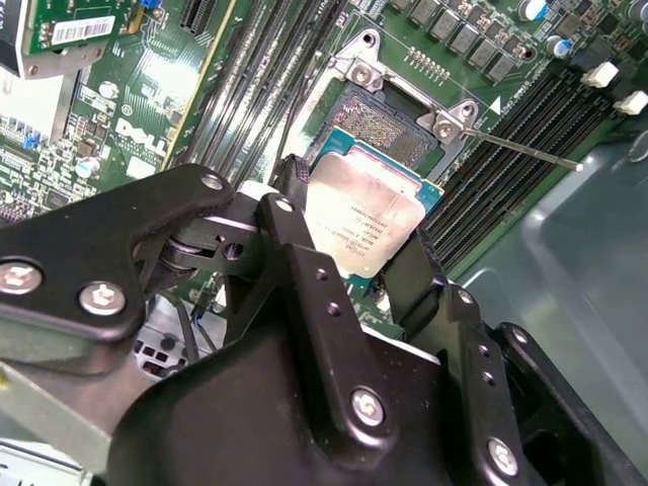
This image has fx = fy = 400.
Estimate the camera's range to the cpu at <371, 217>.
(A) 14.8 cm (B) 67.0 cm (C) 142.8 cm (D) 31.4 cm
(A) 14.8 cm
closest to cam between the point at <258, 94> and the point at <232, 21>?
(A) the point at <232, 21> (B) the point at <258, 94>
(A) the point at <232, 21>
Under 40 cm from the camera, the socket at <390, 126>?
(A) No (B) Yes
(B) Yes
